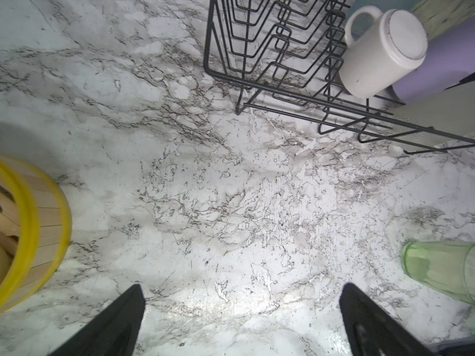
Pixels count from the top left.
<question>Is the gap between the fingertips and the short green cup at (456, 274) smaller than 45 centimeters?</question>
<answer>Yes</answer>
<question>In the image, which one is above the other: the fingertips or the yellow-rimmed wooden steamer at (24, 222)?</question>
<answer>The yellow-rimmed wooden steamer at (24, 222)</answer>
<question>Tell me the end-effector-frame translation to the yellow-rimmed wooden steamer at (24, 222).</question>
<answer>Left by 19.3 centimeters, down by 2.4 centimeters, forward by 8.3 centimeters</answer>
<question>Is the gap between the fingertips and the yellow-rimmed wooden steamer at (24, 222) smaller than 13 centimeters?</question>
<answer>No</answer>
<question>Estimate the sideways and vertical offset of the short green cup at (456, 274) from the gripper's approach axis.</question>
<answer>Right by 29.2 centimeters, down by 13.6 centimeters</answer>
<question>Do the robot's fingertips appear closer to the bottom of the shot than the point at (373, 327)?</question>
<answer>No</answer>
